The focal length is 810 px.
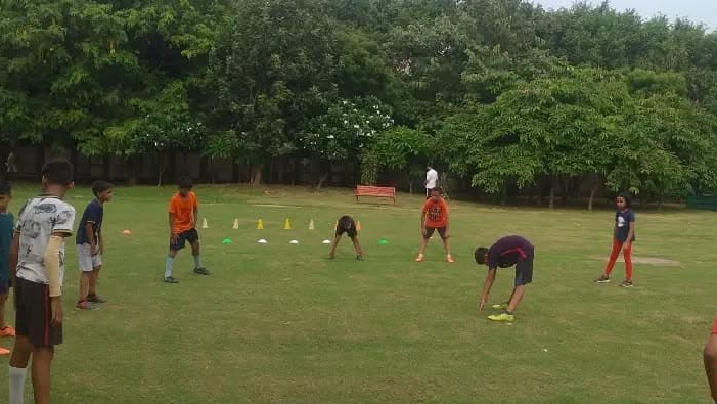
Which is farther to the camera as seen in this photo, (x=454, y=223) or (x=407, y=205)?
(x=407, y=205)

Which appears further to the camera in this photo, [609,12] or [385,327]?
[609,12]

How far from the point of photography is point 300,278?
11.6 meters

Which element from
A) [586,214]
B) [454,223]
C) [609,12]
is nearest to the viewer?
[454,223]

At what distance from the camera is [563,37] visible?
132 feet

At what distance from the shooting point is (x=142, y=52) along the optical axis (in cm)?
3707

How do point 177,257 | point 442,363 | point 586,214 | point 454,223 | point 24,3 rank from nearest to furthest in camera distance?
point 442,363 → point 177,257 → point 454,223 → point 586,214 → point 24,3

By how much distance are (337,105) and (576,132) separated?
9941 millimetres

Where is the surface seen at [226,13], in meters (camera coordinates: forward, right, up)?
(36.70, -5.80, 8.34)

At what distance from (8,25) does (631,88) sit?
25824 mm

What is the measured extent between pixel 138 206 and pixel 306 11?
12.1 meters

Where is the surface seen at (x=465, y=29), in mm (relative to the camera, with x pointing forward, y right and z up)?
(36318, 4831, 7776)

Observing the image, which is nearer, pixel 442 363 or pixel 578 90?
pixel 442 363

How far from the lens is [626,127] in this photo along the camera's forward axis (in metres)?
29.7

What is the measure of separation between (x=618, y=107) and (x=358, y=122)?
10.5 meters

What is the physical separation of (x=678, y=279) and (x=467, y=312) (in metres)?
4.52

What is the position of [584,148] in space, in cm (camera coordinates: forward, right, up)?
(2958, 837, 197)

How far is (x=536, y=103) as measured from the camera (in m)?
30.5

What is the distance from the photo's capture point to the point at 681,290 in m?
11.0

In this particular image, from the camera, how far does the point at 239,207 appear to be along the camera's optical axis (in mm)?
26487

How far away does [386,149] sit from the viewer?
33.2 meters

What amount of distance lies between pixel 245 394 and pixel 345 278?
18.0 ft

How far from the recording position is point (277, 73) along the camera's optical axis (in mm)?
32878
